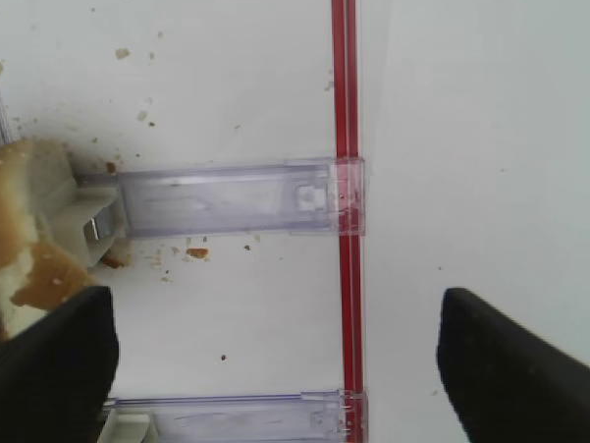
The gripper-frame move from the fingertips to the torn seeded bun near (24, 180) is 84 millimeters to the left, 19 millimeters up and 52 millimeters forward.
